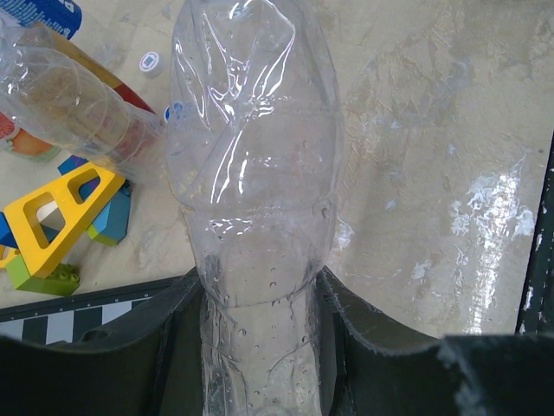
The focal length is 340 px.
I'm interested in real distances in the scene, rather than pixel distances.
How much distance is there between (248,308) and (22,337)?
395 millimetres

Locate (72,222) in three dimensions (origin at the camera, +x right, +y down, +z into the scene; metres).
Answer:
(-0.209, 0.011, 0.332)

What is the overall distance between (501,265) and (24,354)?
295 millimetres

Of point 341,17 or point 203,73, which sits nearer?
point 203,73

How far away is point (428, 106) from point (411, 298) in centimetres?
17.2

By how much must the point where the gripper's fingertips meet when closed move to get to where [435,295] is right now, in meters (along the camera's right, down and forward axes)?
(0.130, 0.043, 0.117)

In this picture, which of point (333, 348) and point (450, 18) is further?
point (450, 18)

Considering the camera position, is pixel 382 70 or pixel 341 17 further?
pixel 341 17

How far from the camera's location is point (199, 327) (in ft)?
0.364

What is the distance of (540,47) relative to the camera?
288 millimetres

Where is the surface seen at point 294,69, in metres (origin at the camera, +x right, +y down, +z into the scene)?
(0.003, -0.034, 0.082)

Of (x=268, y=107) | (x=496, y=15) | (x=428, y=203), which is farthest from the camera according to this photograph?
(x=496, y=15)

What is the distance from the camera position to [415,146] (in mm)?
300

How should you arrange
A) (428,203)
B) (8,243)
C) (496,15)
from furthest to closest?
1. (8,243)
2. (496,15)
3. (428,203)

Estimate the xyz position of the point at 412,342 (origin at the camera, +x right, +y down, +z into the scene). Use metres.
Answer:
(0.024, 0.025, 0.063)

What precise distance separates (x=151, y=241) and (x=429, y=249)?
276mm

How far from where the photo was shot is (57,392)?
0.047 metres

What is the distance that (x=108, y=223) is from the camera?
34.9 centimetres

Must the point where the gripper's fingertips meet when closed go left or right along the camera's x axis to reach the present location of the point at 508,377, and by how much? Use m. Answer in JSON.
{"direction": "right", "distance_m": 0.029}

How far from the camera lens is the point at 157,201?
0.374 meters

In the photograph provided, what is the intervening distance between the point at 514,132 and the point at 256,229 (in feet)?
0.940

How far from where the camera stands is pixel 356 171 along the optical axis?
31.2 cm

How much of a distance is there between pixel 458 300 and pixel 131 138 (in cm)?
30.0

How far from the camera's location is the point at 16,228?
343mm

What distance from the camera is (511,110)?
11.14 inches

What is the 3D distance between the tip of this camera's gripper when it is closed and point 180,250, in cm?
22.3

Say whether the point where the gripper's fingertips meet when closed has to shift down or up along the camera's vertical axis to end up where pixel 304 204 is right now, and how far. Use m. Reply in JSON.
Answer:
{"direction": "up", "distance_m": 0.026}
